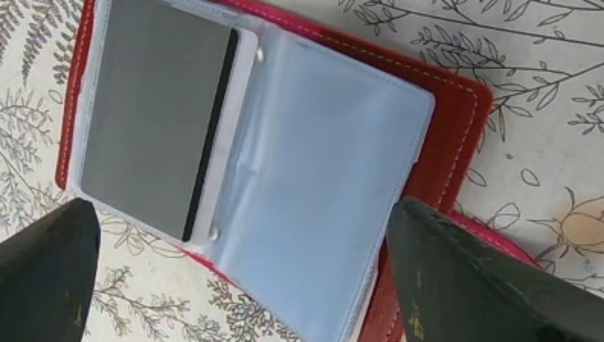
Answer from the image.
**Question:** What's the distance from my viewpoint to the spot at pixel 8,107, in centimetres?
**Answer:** About 29.6 cm

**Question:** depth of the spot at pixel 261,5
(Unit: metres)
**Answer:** About 0.224 m

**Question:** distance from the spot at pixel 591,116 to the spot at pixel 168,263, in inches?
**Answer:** About 6.6 in

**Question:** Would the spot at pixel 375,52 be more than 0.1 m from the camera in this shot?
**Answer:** Yes

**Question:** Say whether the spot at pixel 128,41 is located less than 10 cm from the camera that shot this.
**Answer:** No

